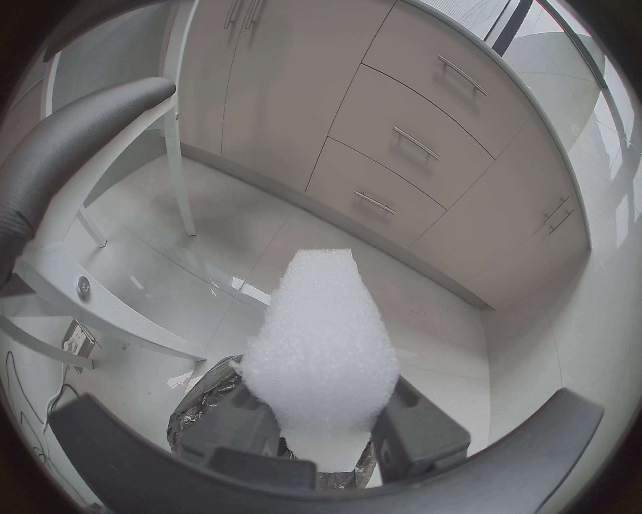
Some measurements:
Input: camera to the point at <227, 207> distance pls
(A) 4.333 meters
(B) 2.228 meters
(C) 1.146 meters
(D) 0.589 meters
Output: (D)
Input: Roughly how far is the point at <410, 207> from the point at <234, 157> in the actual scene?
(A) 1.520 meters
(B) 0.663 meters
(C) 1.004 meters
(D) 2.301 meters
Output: (B)
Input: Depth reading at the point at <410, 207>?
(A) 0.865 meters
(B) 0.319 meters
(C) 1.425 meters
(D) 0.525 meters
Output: (D)
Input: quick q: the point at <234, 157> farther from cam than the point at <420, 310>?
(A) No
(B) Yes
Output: (A)
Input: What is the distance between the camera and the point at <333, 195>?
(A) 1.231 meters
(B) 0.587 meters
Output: (B)
